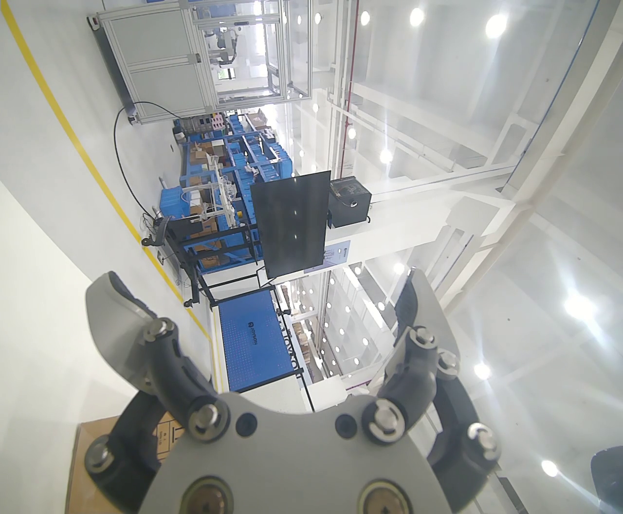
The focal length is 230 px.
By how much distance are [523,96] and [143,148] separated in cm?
570.4

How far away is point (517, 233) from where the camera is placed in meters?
4.319

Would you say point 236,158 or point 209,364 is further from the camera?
point 236,158

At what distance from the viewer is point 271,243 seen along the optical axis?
105.84 inches

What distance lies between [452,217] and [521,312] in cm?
237.7

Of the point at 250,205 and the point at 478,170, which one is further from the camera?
the point at 478,170

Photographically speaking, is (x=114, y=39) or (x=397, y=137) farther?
(x=397, y=137)

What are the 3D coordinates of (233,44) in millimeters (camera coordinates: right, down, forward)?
(-687, -2304, 2348)

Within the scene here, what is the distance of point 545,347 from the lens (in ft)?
12.958

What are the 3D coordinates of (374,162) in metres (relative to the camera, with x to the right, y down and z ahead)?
(1.778, -2.287, 5.358)

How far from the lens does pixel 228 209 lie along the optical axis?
2.703 meters

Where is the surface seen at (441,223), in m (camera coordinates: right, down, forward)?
(2.653, -0.698, 4.247)

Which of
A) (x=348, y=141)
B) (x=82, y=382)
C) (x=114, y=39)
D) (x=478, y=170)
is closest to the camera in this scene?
(x=82, y=382)

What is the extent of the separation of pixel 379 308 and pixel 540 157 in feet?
14.221

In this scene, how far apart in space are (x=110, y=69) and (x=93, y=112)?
0.838 metres

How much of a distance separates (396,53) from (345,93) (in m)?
1.222

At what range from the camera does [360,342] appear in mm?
6673

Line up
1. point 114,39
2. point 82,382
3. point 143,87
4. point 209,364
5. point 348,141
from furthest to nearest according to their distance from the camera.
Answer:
1. point 348,141
2. point 209,364
3. point 143,87
4. point 114,39
5. point 82,382

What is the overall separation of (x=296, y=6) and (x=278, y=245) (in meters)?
2.610

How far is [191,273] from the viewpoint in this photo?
281.4 cm

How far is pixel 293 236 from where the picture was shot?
271.0cm

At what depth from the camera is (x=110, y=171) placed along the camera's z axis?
5.722ft

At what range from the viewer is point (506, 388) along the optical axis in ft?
15.249
